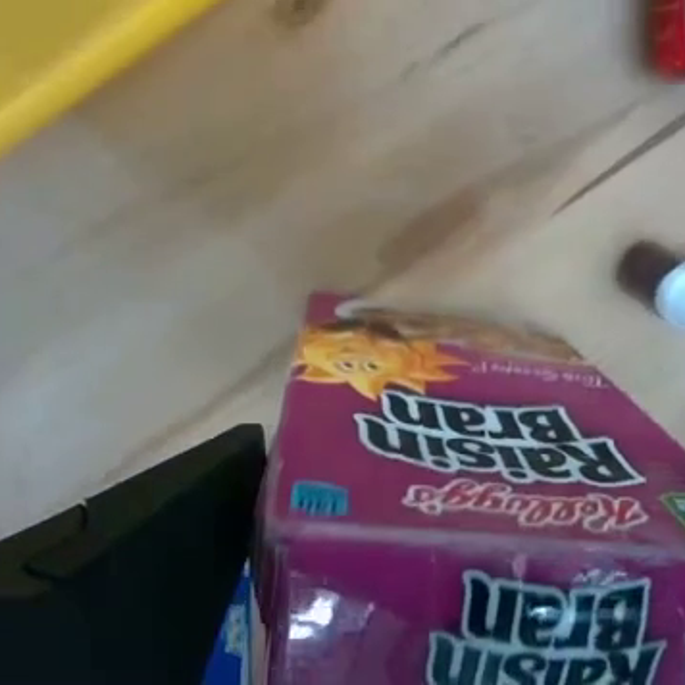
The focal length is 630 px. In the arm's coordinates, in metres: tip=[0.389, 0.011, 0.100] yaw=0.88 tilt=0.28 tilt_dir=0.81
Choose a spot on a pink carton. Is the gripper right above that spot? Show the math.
Pink carton: at (508, 543)
Going straight down, the gripper lands at: (491, 453)
Offset right in the picture ≈ -0.011 m (measured in the arm's xy plane; from this camera angle, the point appears right of the landing spot)
Offset up in the picture ≈ 0.009 m (measured in the arm's xy plane; from this camera angle, the point appears below the landing spot)
Picture right, in the arm's axes = (cos(yaw), sin(yaw)) = (cos(0.88), sin(0.88)) = (0.637, 0.771)
Picture up, in the arm's axes = (-sin(yaw), cos(yaw)) = (-0.771, 0.637)
Move = offset right · picture right + offset up · picture up = -0.011 · (0.637, 0.771) + 0.009 · (-0.771, 0.637) = (-0.014, -0.003) m
Target = tip + move = (0.389, 0.011) + (-0.014, -0.003) = (0.375, 0.008) m
Length of the move = √((-0.014)² + (-0.003)²) = 0.014 m
Lined up (within 0.02 m)? 0.014 < 0.02, so yes
